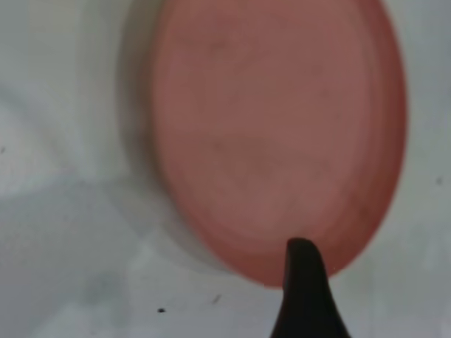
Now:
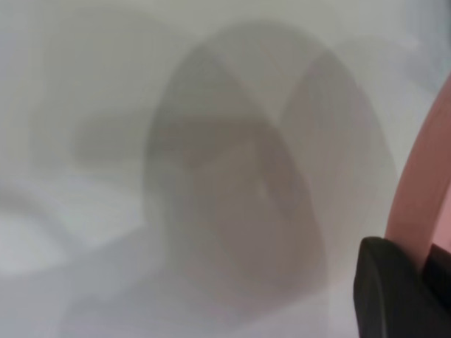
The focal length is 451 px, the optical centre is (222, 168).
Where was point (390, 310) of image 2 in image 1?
on the gripper
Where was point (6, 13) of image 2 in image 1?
out of view
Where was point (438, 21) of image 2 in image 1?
out of view
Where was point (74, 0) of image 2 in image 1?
out of view
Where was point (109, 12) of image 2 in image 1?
out of view
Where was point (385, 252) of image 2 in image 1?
on the gripper
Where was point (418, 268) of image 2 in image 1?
on the gripper
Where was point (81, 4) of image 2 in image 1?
out of view
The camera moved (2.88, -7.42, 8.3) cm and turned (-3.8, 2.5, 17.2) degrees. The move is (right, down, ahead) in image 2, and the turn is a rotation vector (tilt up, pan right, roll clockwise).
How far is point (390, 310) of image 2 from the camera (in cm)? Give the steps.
Match in image 1: it moves with the camera, so can't triangulate
Depth by eye ~ 9.2 cm
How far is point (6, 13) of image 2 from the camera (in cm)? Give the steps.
Match in image 1: out of view, so can't triangulate
Depth by eye ~ 14.4 cm
